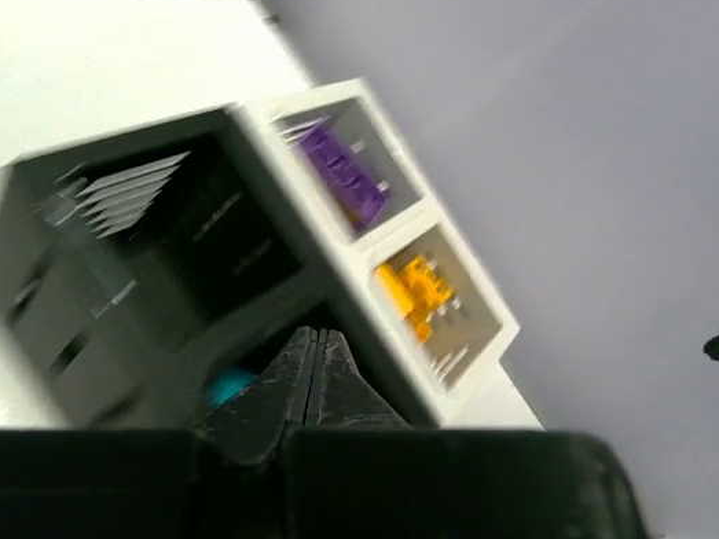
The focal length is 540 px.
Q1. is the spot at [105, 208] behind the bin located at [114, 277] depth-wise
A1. Yep.

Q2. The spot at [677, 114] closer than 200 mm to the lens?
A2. Nope.

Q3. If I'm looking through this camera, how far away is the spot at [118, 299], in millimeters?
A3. Roughly 187 mm.

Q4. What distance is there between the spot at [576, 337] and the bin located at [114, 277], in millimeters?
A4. Roughly 464 mm.

